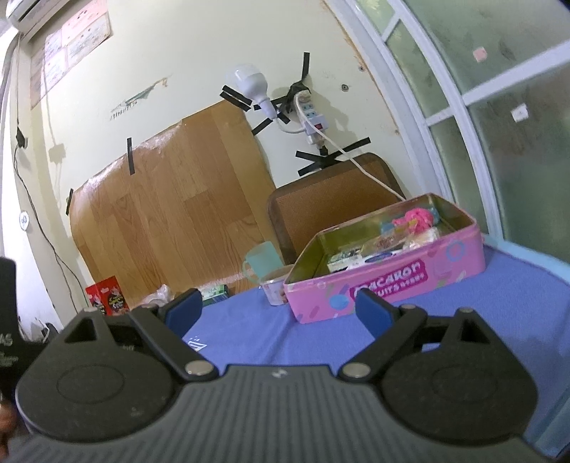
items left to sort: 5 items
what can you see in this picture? a pink open container with items in it, a blue tabletop, brown boards, a white wall, a framed glass panel and black gripper jaws up front.
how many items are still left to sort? there are 5 items left to sort.
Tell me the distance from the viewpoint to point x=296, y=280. 429 millimeters
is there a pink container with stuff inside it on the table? yes, there is
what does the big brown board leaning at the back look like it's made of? wood
